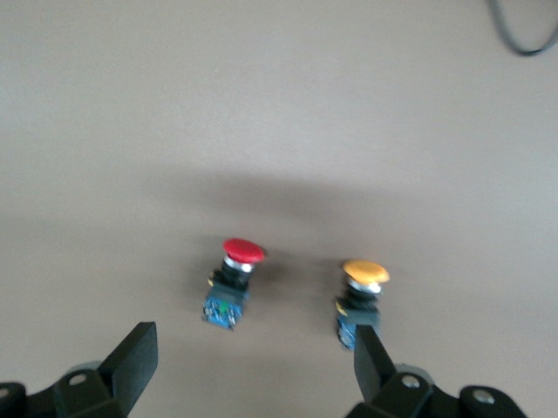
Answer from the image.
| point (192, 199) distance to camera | 12.8 in. |
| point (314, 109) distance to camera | 12.3 in. |
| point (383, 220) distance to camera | 12.9 in. |
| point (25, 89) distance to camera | 12.2 in. |
